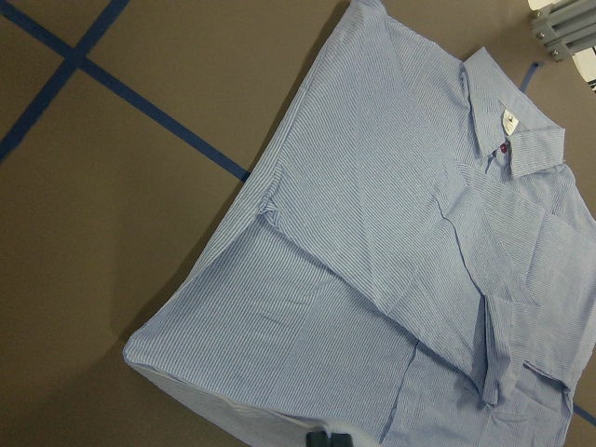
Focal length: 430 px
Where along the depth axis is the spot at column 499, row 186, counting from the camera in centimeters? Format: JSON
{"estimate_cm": 51.2}
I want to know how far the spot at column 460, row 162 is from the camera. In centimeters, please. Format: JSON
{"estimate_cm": 48.6}
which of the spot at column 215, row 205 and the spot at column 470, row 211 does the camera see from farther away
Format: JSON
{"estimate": "spot at column 470, row 211"}
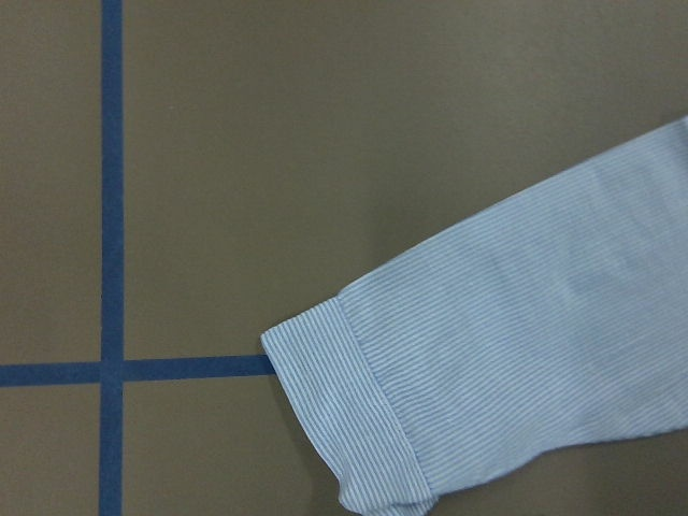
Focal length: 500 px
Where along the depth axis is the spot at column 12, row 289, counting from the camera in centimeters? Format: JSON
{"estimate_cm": 23.3}
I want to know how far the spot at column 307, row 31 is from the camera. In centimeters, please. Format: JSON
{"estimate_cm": 27.0}
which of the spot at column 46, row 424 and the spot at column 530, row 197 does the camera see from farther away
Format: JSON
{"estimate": "spot at column 530, row 197"}
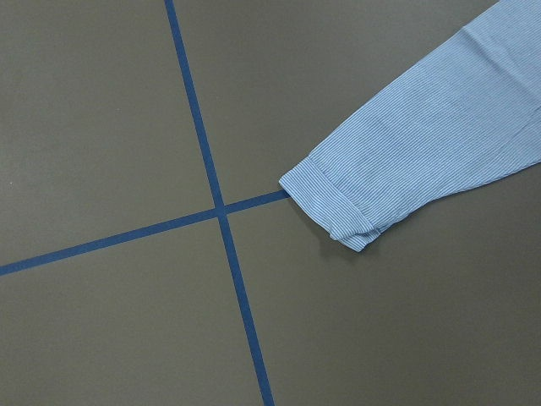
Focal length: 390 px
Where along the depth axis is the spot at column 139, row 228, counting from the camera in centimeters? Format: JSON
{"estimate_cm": 42.5}
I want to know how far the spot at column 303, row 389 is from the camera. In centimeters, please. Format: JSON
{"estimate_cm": 38.7}
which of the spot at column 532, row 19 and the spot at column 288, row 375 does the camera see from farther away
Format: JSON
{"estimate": "spot at column 532, row 19"}
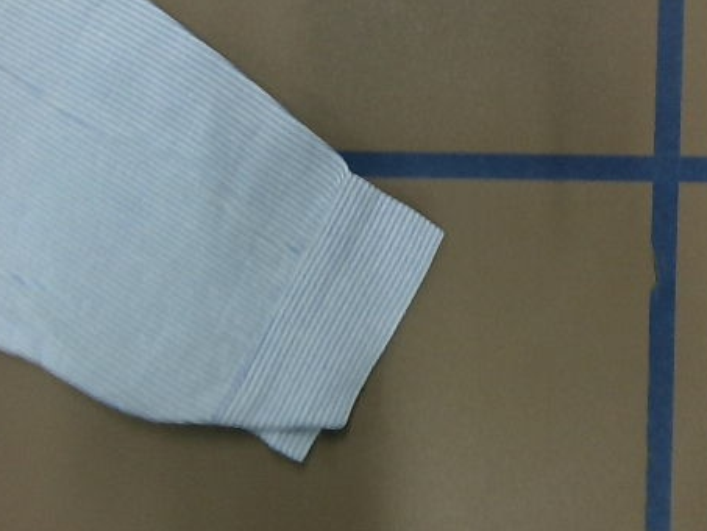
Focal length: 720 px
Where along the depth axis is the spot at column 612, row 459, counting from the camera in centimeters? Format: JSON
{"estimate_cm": 27.4}
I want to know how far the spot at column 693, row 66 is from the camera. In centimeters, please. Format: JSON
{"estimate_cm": 26.5}
